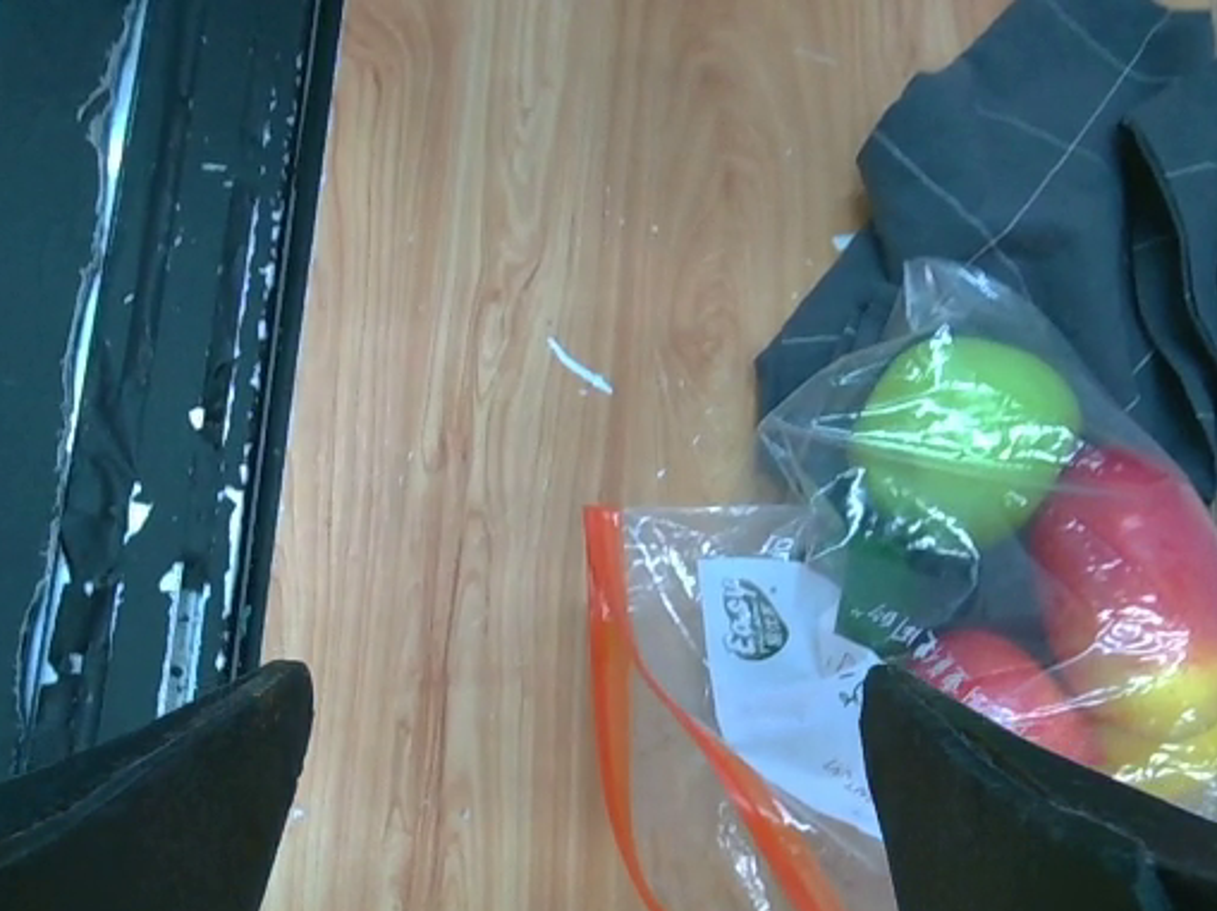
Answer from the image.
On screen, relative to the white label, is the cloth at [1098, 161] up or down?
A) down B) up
B
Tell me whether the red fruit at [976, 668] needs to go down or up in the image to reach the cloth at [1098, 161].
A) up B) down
A
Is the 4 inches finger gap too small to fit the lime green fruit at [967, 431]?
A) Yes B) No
B
